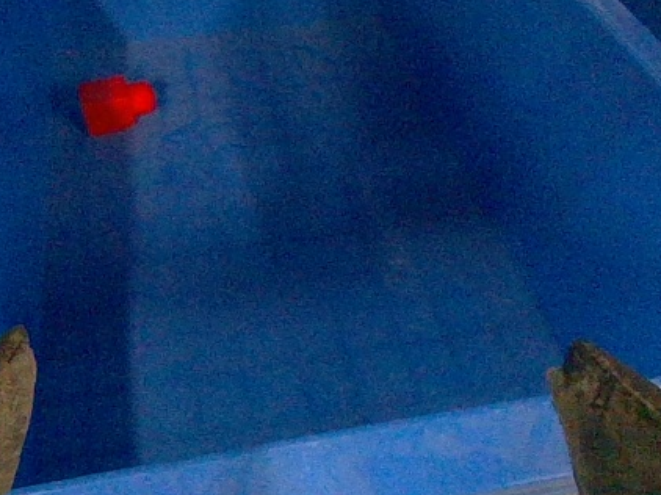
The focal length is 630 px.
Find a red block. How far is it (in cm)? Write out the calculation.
Pixel: (116, 104)
Endpoints: (81, 111), (155, 95)
Size in the image = sqrt((155 - 81)^2 + (111 - 95)^2) = 76 px
Real size: about 6.1 cm
Distance = focal length * real size / size in the image = 630 * 6.1 / 76 = 50.6 cm
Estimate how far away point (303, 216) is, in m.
0.45
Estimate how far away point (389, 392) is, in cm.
35.6
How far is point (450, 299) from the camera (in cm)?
39.5
